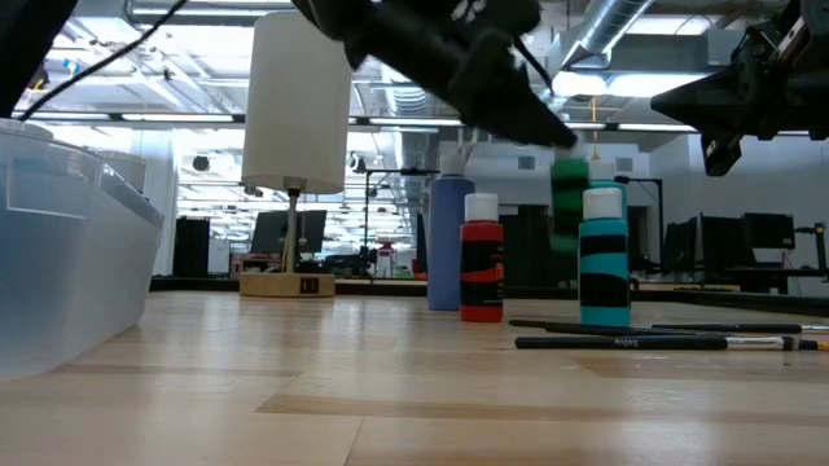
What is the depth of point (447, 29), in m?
0.351
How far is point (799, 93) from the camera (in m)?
0.353
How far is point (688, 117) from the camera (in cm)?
39.5
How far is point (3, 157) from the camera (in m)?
0.396
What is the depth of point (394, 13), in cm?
35.6
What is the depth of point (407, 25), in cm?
35.4
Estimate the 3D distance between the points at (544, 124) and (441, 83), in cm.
9.4
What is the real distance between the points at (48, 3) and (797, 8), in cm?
62.5
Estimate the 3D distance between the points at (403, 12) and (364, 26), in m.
0.036
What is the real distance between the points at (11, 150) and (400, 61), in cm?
37.8
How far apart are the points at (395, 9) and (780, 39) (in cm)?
34.4
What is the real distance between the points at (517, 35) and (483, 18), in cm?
7.8
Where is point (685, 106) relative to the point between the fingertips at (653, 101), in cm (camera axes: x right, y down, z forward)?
1.9, 1.1, -1.9
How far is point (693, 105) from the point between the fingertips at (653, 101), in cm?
3.5
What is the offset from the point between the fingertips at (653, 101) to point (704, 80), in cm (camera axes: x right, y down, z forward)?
3.5, -1.3, -2.0
